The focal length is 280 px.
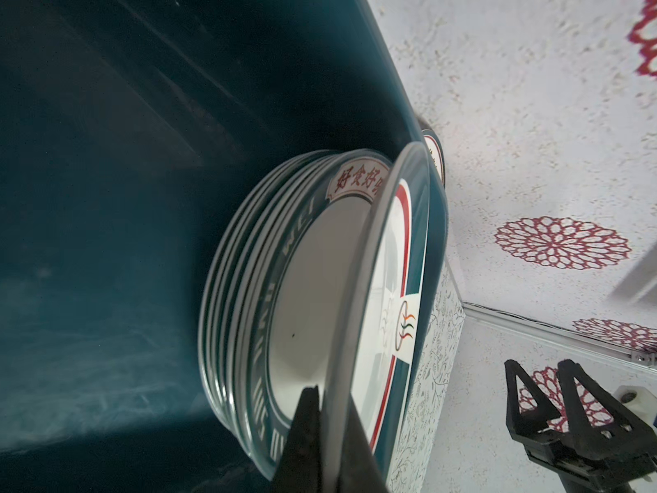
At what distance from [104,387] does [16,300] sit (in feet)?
0.155

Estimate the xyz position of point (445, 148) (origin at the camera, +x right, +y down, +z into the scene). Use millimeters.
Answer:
(154, -121, 363)

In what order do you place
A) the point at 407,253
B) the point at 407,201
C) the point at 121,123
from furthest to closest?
the point at 407,253
the point at 407,201
the point at 121,123

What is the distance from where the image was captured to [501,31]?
0.224 meters

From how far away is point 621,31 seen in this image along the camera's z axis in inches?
7.85

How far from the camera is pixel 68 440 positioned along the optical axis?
0.109 metres

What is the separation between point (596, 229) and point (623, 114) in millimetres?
202

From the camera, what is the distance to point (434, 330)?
57.0 cm

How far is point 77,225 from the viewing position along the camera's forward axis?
0.325 feet

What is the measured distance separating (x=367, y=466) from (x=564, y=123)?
34.8cm

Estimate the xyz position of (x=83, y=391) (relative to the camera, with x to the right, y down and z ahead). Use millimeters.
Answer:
(-99, 55, 110)

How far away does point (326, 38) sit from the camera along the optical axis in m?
0.113

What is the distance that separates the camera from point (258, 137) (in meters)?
0.152

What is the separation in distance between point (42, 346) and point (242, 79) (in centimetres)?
13.2

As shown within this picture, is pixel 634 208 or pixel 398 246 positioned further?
pixel 634 208

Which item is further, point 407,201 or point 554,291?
point 554,291

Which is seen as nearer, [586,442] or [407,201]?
[407,201]

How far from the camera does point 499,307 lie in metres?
0.826

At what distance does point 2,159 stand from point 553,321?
1.003m

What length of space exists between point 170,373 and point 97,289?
54 mm

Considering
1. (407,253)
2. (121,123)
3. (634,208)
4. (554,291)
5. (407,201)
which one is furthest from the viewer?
(554,291)

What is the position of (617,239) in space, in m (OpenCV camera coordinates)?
(0.406, -0.010, 0.390)

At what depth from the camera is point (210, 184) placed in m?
0.136
